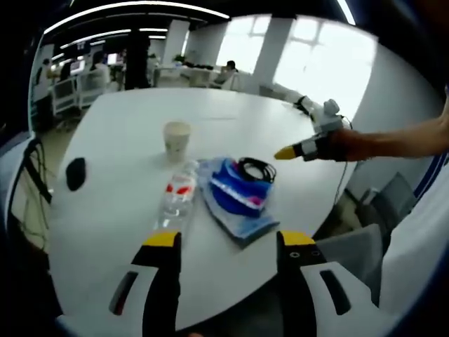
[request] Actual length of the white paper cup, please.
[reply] 98 mm
